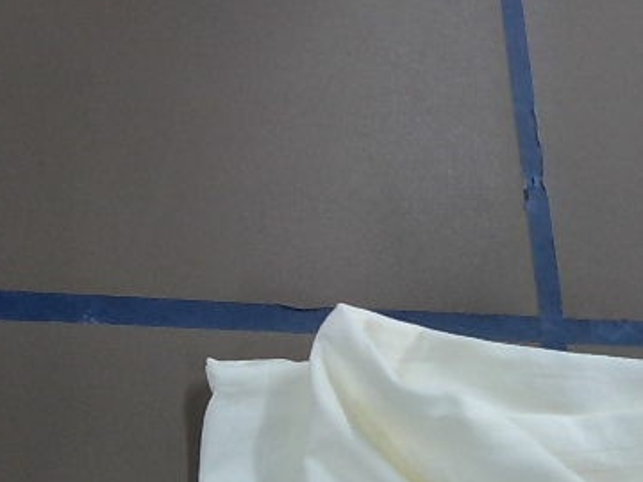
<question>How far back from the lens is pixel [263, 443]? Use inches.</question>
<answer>10.3in.</answer>
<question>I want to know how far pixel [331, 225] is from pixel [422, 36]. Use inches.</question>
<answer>3.8in.</answer>
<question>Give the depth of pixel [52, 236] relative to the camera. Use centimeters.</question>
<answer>28.1cm.</answer>
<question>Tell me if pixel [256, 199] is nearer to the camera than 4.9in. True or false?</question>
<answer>False.</answer>
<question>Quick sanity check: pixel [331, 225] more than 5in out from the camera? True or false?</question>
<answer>True.</answer>
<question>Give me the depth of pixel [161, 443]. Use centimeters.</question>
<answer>26.3cm.</answer>
